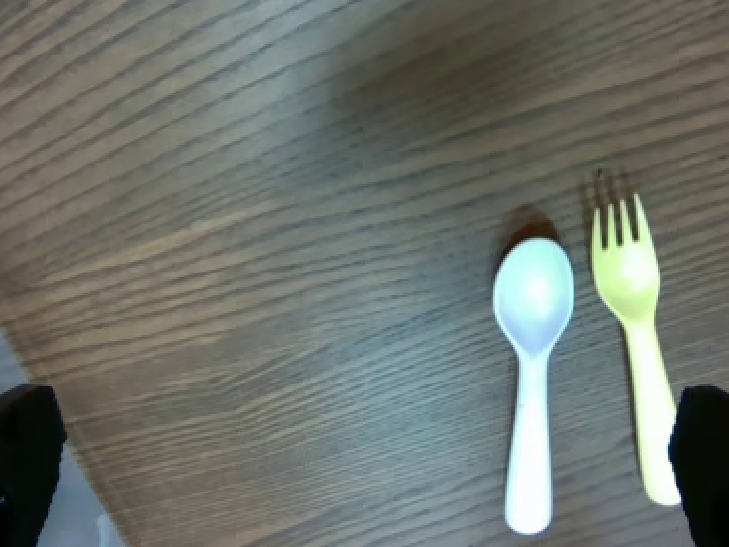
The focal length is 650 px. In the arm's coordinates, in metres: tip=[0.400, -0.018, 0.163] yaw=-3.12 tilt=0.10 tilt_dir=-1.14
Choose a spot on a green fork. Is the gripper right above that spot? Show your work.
Green fork: at (624, 258)
Going straight down, the gripper lands at: (376, 133)
Error right in the image ≈ 0.101 m
Error up in the image ≈ -0.048 m
Image right, in the arm's axes = (cos(yaw), sin(yaw)) = (cos(-3.12), sin(-3.12)) = (-1.000, -0.022)
Image up, in the arm's axes = (-sin(yaw), cos(yaw)) = (0.022, -1.000)
Move = error right * image right + error up * image up = 0.101 * (-1.000, -0.022) + (-0.048) * (0.022, -1.000) = (-0.102, 0.046) m
Goal = tip + move = (0.400, -0.018) + (-0.102, 0.046) = (0.298, 0.028) m
Length of the move = sqrt((-0.102)^2 + 0.046^2) = 0.112 m
Lined up (within 0.02 m)? 0.112 >= 0.02, so no
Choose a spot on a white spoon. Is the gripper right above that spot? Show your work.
White spoon: at (535, 276)
Going straight down, the gripper lands at: (376, 133)
Error right in the image ≈ 0.065 m
Error up in the image ≈ -0.055 m
Image right, in the arm's axes = (cos(yaw), sin(yaw)) = (cos(-3.12), sin(-3.12)) = (-1.000, -0.022)
Image up, in the arm's axes = (-sin(yaw), cos(yaw)) = (0.022, -1.000)
Move = error right * image right + error up * image up = 0.065 * (-1.000, -0.022) + (-0.055) * (0.022, -1.000) = (-0.066, 0.054) m
Goal = tip + move = (0.400, -0.018) + (-0.066, 0.054) = (0.334, 0.036) m
Length of the move = sqrt((-0.066)^2 + 0.054^2) = 0.085 m
Lined up (within 0.02 m)? 0.085 >= 0.02, so no
